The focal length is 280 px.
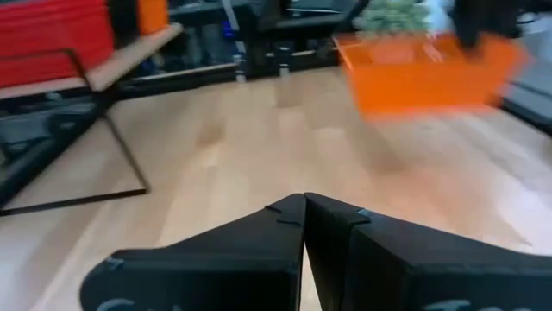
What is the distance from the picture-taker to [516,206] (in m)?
0.27

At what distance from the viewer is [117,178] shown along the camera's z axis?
400mm

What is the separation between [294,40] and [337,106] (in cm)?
57.6

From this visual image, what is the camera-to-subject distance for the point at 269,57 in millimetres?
676

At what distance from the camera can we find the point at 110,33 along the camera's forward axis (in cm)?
37.2

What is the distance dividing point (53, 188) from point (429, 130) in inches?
21.58

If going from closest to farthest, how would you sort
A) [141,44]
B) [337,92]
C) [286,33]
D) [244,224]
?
[244,224] → [141,44] → [337,92] → [286,33]

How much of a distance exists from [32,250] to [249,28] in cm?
57.7

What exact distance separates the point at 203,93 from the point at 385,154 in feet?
1.50

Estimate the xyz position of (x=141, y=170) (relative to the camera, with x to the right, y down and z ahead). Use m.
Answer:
(-0.200, 0.017, 0.408)

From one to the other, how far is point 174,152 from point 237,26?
37.6 centimetres

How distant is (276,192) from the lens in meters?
0.33

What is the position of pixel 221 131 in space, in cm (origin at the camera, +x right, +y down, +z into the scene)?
(-9.8, -4.6, 47.8)

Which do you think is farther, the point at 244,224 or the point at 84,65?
the point at 84,65

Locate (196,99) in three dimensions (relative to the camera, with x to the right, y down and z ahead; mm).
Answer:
(-185, -133, 629)

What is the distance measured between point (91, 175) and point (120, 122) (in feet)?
0.63

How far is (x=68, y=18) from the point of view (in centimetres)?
28.1

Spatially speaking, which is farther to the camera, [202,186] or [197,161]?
[197,161]

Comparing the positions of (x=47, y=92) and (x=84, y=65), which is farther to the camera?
(x=84, y=65)

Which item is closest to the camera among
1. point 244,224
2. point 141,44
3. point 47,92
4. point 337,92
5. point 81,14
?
point 244,224

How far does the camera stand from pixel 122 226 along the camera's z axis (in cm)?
31.3

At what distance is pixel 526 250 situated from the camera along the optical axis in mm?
229

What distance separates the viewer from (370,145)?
0.38 meters
